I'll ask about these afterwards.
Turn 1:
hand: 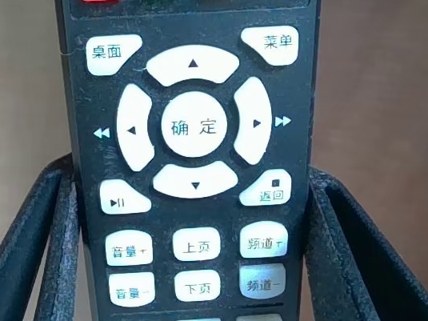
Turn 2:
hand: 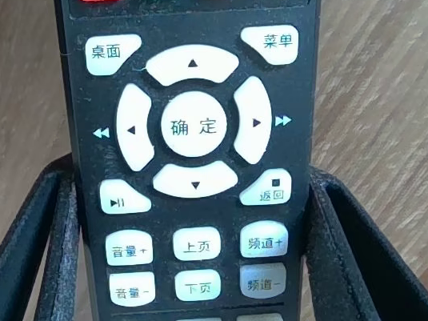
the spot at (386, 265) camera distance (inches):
3.7
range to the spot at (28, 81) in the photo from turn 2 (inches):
4.9
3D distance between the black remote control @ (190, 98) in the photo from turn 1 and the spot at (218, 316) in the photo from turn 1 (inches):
1.9
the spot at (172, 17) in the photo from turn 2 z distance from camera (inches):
3.7
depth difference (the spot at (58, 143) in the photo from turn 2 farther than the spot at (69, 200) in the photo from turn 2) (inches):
1.3
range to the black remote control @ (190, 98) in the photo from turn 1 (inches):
3.8
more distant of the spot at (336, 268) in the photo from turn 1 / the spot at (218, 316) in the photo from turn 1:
spot at (218, 316) in the photo from turn 1
